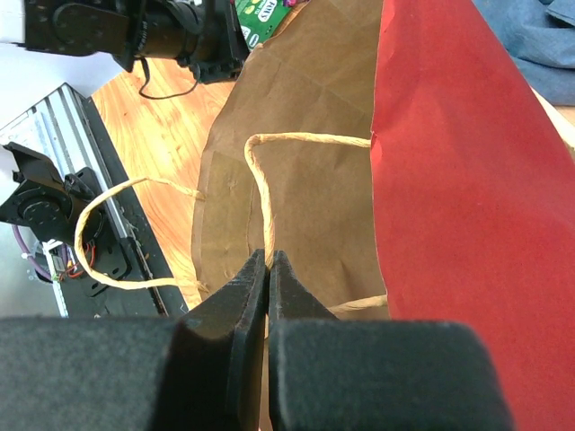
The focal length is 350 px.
1. How much distance separates the camera from pixel (x=131, y=229)?
A) 0.13 metres
B) 0.25 metres
C) 0.49 metres
C
2. Pixel (x=208, y=128) and pixel (x=196, y=54): distance?
A) 0.05 metres
B) 0.14 metres
C) 0.08 metres
D) 0.22 metres
B
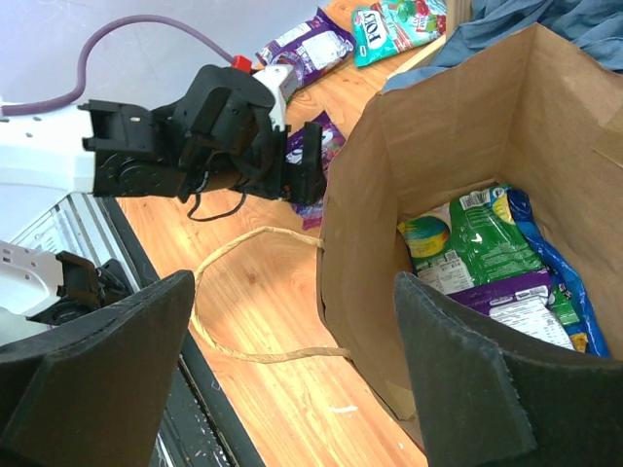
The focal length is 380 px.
3. How much distance separates the camera from pixel (x=350, y=193)?
A) 0.29 metres
B) 0.16 metres
A
4. Pixel (x=121, y=251) and the green packet located at (x=487, y=242): distance?
A) 0.79 metres
B) 0.56 metres
B
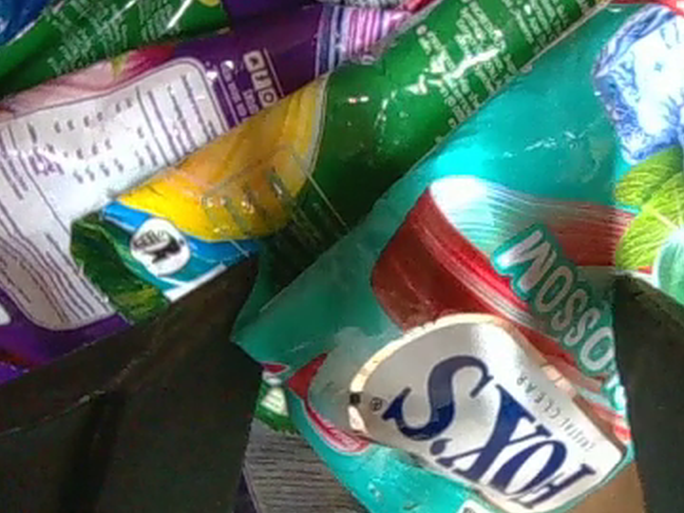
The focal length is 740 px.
5. How much distance separates the camera from the purple packet located at (x=35, y=181)?
A) 0.16 metres
B) 0.08 metres
A
6. The purple packet located at (x=35, y=181) and the green packet located at (x=529, y=19): distance?
A) 0.10 metres
B) 0.19 metres
A
